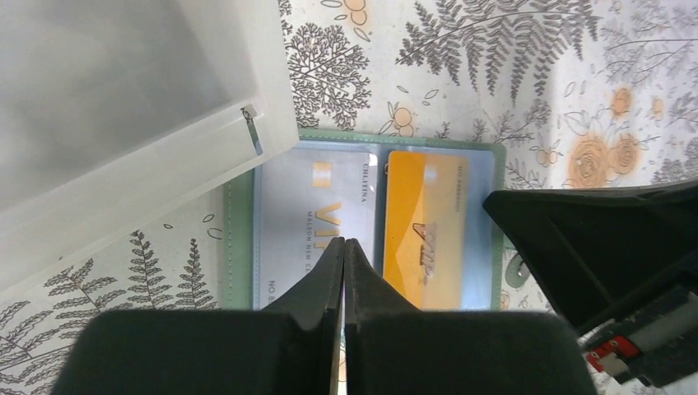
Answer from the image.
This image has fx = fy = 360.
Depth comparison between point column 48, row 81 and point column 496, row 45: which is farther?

point column 496, row 45

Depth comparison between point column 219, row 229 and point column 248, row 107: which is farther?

point column 219, row 229

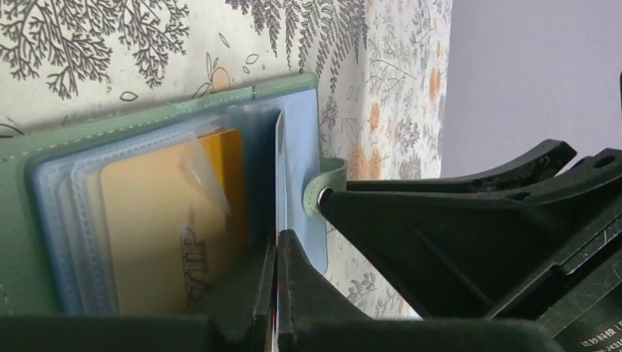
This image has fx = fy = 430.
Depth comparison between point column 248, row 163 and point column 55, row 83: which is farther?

point column 248, row 163

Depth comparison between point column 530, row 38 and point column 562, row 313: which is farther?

point column 530, row 38

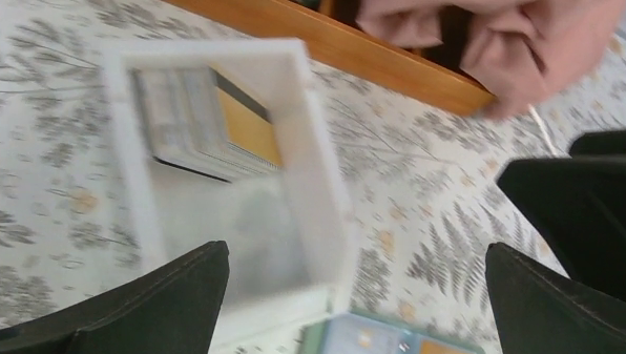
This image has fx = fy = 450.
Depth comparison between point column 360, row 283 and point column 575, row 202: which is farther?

point column 360, row 283

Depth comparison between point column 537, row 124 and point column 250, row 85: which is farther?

point column 537, row 124

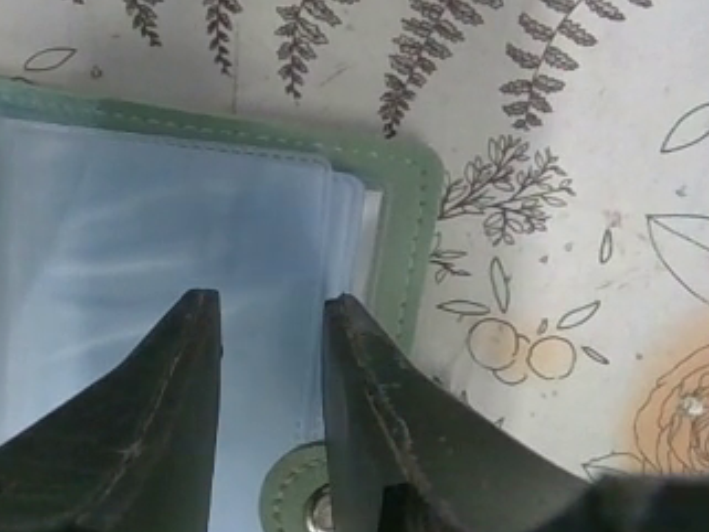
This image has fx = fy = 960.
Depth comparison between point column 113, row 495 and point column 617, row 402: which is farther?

point column 617, row 402

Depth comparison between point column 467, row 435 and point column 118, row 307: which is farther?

point column 118, row 307

